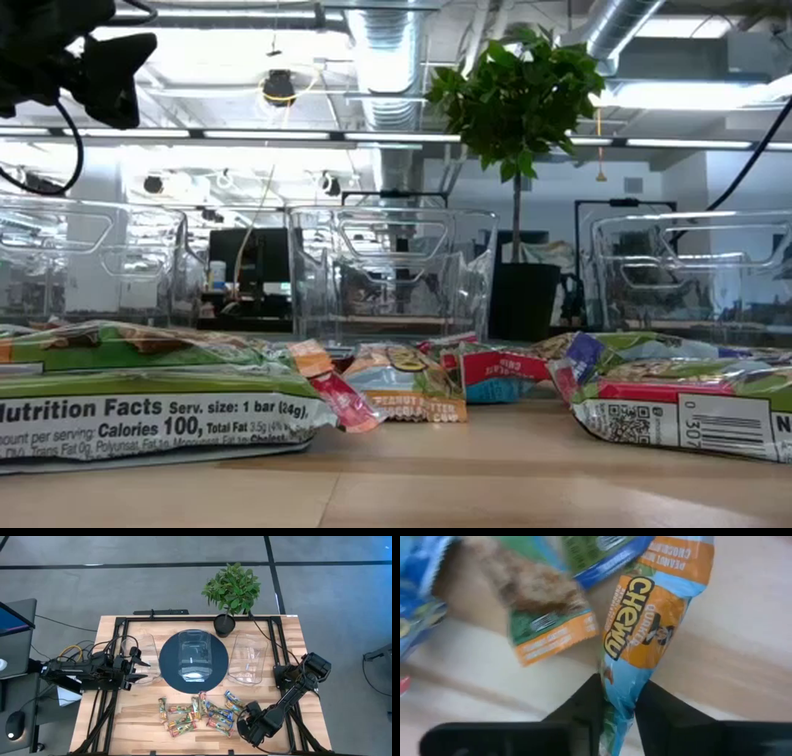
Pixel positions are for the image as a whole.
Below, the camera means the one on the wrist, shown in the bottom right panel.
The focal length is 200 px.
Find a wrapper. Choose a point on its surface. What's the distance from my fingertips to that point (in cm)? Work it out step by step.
Where the fingertips would meet: pixel (615, 681), depth: about 10.9 cm
Wrapper: pixel (620, 696), depth: about 8.5 cm
Ahead = object depth - fingertip depth = 8.5 - 10.9 = -2.4 cm
Right of the fingertips: about 0.0 cm
Down from the fingertips: about 0.2 cm
Total distance = sqrt(ahead^2 + right^2 + down^2) = sqrt((-2.4)^2 + 0.0^2 + 0.2^2) = 2.4 cm
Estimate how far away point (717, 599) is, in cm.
9.9
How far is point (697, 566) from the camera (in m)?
0.073
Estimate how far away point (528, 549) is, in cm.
8.2
